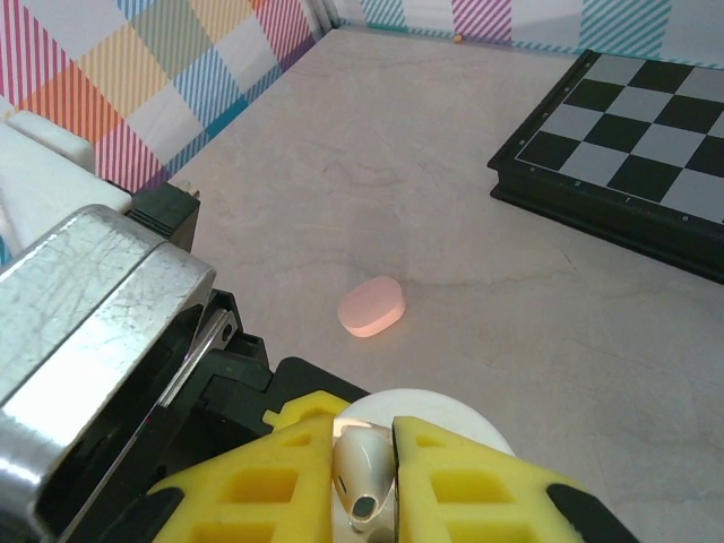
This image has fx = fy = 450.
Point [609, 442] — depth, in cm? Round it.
That's 29 cm.
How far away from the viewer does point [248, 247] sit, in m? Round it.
The camera is 0.50 m from point [248, 247].
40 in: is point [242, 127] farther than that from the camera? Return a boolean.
false
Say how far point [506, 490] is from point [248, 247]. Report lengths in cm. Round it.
They're about 46 cm apart.
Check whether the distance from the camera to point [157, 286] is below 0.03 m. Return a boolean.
false
